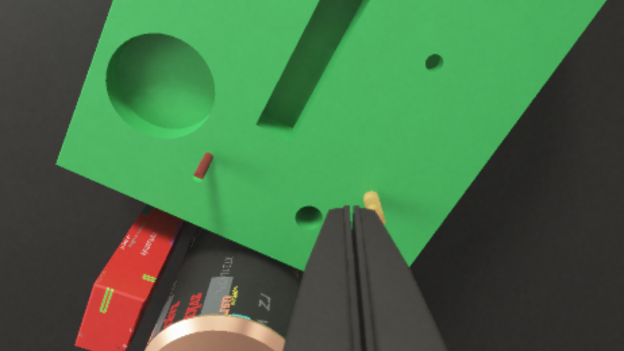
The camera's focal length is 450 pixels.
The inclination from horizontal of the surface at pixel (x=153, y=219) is 90 deg.
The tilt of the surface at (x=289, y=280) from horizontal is 90 deg.
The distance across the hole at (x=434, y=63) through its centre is 0.3 in.
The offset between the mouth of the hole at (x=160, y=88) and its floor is 0.5 in.
